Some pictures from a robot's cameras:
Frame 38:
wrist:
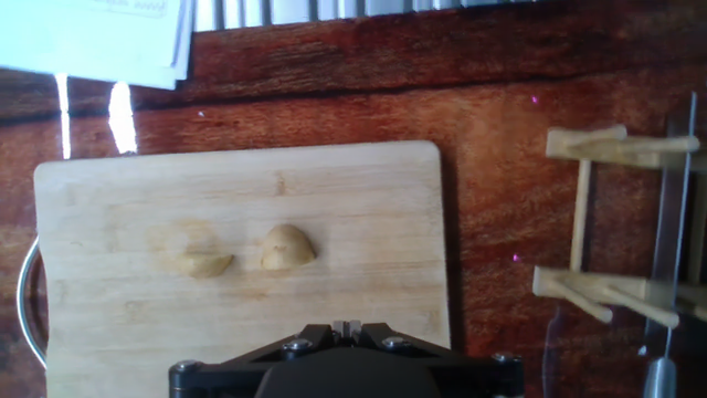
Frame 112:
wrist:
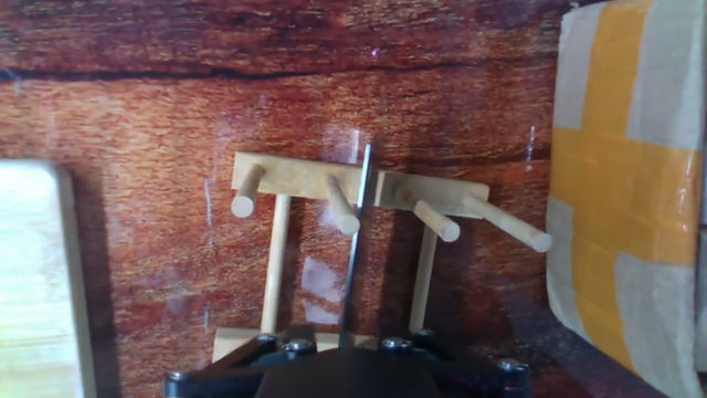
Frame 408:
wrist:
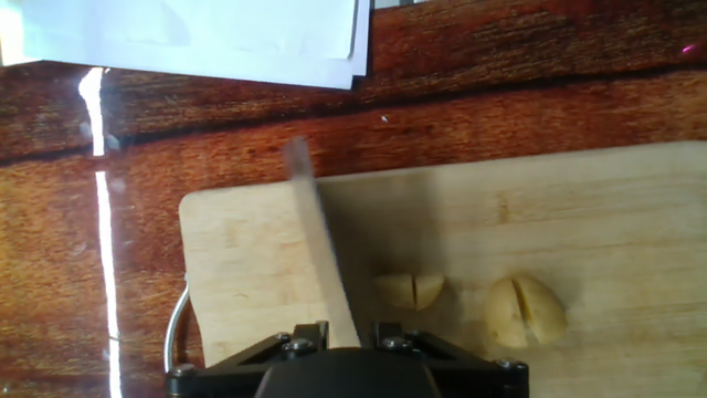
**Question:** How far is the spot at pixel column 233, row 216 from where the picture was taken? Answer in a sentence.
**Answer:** The spot at pixel column 233, row 216 sits 0.318 meters from the camera.

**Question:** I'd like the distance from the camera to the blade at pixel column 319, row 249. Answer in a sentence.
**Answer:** The camera sees the blade at pixel column 319, row 249 at a depth of 0.315 meters.

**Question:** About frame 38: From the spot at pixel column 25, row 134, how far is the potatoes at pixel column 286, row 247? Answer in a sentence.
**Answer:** Going straight from the spot at pixel column 25, row 134 to the potatoes at pixel column 286, row 247 covers 0.251 meters.

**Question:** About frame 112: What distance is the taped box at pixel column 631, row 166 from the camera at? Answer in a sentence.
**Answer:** The camera sees the taped box at pixel column 631, row 166 at a depth of 0.238 meters.

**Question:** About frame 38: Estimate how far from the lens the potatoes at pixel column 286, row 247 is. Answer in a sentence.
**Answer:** Along the camera's viewing axis, the potatoes at pixel column 286, row 247 are 0.383 meters out.

